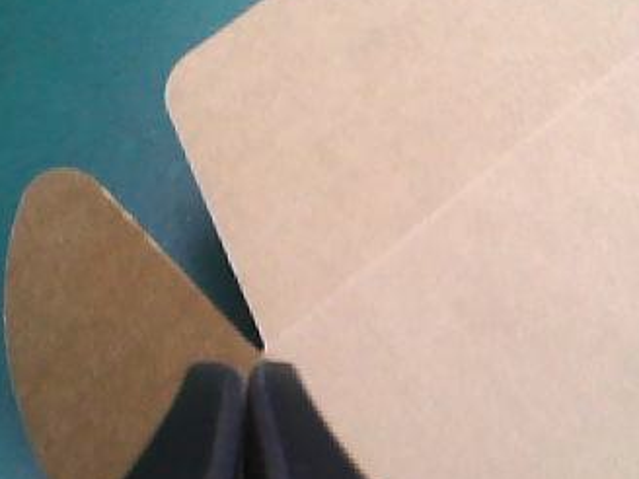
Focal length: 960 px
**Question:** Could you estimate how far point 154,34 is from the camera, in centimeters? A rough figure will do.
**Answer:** ~42 centimeters

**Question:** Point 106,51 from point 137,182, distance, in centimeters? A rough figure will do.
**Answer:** ~7 centimeters

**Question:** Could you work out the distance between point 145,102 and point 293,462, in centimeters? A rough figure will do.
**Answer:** ~33 centimeters

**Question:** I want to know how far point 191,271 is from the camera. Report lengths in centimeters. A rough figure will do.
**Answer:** ~38 centimeters

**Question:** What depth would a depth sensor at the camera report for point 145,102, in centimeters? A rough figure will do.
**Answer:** ~40 centimeters

